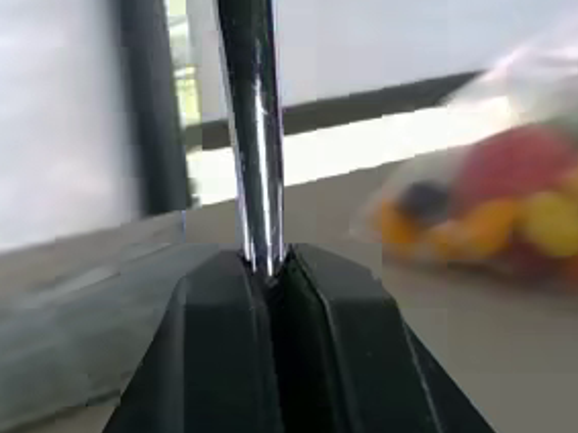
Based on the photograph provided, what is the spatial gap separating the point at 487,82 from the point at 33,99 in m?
0.399

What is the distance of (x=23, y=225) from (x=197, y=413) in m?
0.704

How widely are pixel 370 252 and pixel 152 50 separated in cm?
35.0

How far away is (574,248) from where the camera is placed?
43.7cm

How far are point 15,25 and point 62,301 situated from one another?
381 mm

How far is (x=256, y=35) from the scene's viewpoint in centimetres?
8.5

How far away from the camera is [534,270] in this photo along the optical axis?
0.443 meters

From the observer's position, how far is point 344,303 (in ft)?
0.257

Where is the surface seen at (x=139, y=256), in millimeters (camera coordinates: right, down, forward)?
(-77, 21, 409)

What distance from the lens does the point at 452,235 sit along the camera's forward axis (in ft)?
1.534

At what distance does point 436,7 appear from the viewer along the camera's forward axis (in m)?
0.800

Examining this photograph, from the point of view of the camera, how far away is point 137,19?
71.1 cm

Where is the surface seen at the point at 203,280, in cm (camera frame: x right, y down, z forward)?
(-0.9, 0.7, 8.2)

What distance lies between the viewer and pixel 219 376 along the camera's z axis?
67 mm

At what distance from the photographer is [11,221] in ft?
2.360

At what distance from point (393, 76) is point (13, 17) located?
36.8 centimetres

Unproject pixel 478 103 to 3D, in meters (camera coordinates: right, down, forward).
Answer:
(0.109, -0.066, 0.484)
